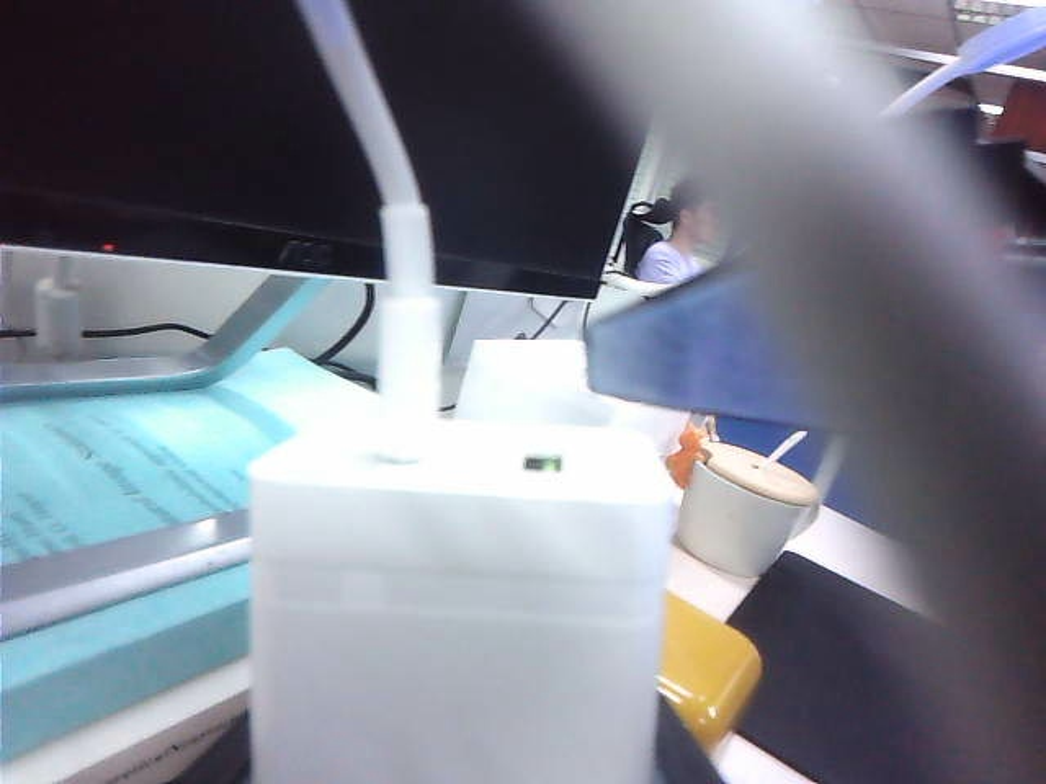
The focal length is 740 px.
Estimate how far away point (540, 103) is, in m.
0.360
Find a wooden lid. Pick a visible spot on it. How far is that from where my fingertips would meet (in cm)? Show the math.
Where the fingertips would meet: at (464, 691), depth: about 9.5 cm
Wooden lid: at (736, 464), depth: about 59.9 cm
Ahead = object depth - fingertip depth = 59.9 - 9.5 = 50.4 cm
Right of the fingertips: about 17.0 cm
Down from the fingertips: about 1.9 cm
Distance = sqrt(ahead^2 + right^2 + down^2) = sqrt(50.4^2 + 17.0^2 + 1.9^2) = 53.2 cm
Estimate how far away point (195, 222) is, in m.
0.229
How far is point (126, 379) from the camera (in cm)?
31.9
